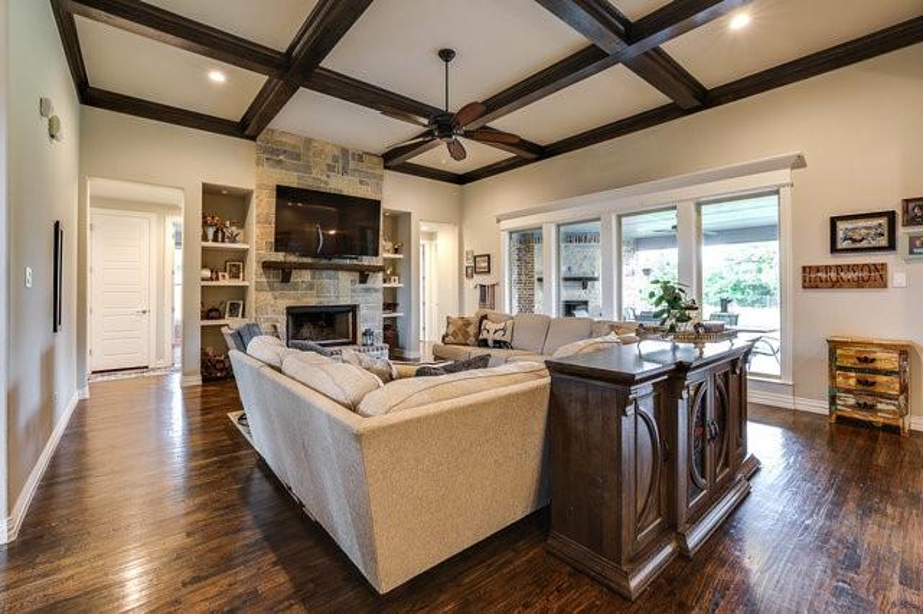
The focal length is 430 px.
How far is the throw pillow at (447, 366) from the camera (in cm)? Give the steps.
Endpoints: (415, 372), (489, 360)
Actual size: about 37.1 cm
Size in pixels = sqrt((489 - 415)^2 + (372 - 360)^2) = 75 px
Distance from the camera = focal length * actual size / size in pixels = 430 * 37.1 / 75 = 212.7 cm
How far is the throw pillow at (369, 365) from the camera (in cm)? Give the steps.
Endpoints: (342, 349), (396, 378)
Actual size: about 30.3 cm
Size in pixels = sqrt((396 - 342)^2 + (378 - 349)^2) = 61 px
Distance from the camera = focal length * actual size / size in pixels = 430 * 30.3 / 61 = 213.6 cm
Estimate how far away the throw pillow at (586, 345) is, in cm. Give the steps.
Endpoints: (553, 354), (619, 338)
Actual size: about 36.4 cm
Size in pixels = sqrt((619 - 553)^2 + (354 - 338)^2) = 68 px
Distance from the camera = focal length * actual size / size in pixels = 430 * 36.4 / 68 = 230.2 cm
